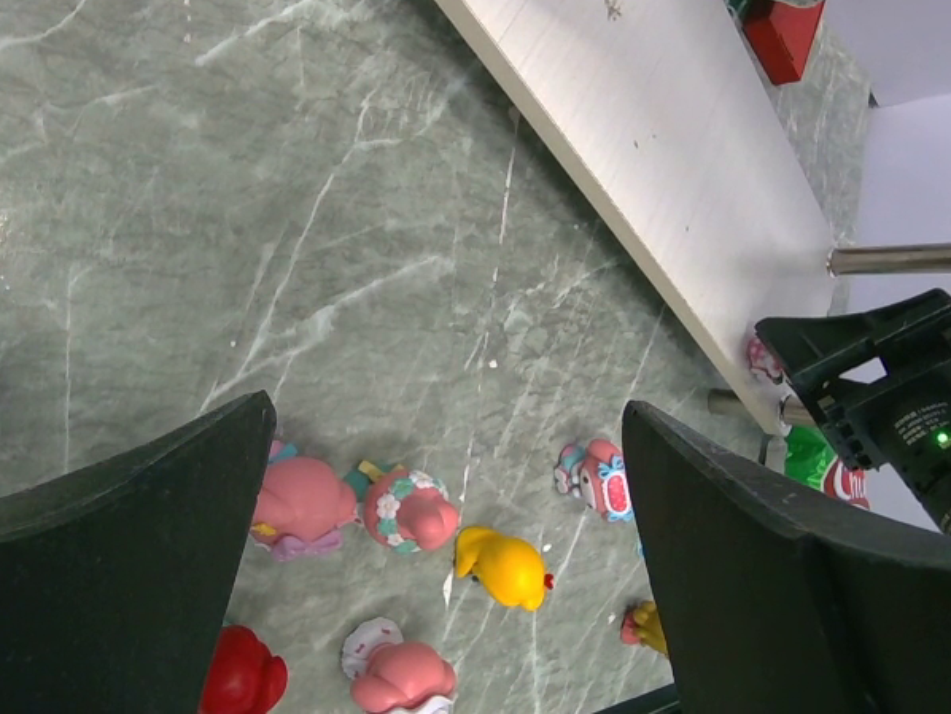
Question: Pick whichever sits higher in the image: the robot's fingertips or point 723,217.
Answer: Point 723,217

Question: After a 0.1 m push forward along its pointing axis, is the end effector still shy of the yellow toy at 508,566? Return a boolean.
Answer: False

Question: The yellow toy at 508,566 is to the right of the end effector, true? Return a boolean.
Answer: True

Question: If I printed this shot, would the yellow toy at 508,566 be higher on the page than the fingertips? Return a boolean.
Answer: False

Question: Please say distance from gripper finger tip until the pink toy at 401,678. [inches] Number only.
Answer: 8.5

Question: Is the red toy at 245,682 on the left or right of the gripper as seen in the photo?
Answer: left

